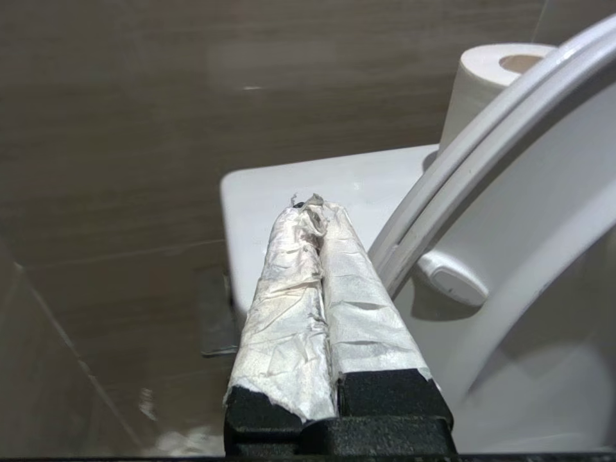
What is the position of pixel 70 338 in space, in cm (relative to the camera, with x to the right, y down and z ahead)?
(-37.9, 17.2, 62.3)

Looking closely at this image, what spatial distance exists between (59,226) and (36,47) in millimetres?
213

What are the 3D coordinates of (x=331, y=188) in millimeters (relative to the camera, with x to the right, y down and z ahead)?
(20, -37, 367)

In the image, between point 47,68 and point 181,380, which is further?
point 181,380

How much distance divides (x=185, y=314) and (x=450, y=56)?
1.749 feet

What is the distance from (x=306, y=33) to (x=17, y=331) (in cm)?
49.0

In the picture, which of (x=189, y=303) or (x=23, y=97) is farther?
(x=189, y=303)

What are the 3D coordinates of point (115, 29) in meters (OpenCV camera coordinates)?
(-0.181, -0.190, 0.373)

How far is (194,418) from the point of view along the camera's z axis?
0.88m

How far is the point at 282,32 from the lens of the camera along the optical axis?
0.42 m

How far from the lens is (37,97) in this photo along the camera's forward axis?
15.19 inches

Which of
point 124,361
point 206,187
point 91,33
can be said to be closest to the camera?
point 91,33

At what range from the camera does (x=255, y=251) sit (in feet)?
1.00

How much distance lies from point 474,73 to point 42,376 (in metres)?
0.61

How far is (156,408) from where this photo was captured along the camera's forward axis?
81.5 cm

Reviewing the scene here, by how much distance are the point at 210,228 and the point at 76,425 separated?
0.39 metres

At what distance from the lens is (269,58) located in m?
0.43

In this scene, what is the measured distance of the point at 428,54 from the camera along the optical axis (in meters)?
0.48

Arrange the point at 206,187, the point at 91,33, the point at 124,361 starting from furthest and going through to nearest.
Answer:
the point at 124,361 > the point at 206,187 > the point at 91,33

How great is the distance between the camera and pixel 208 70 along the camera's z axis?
1.383 ft

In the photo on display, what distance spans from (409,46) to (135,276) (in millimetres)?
465

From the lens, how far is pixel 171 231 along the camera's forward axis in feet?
1.79
